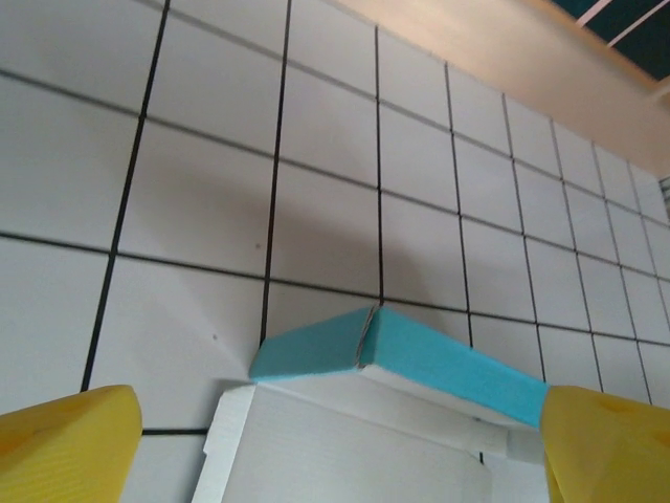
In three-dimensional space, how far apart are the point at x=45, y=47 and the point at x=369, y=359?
283 mm

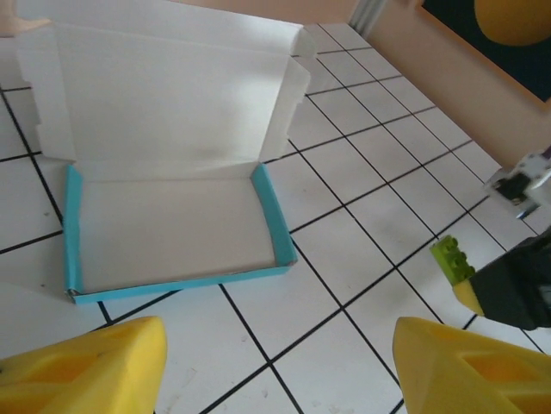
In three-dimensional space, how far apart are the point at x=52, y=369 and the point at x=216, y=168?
337 mm

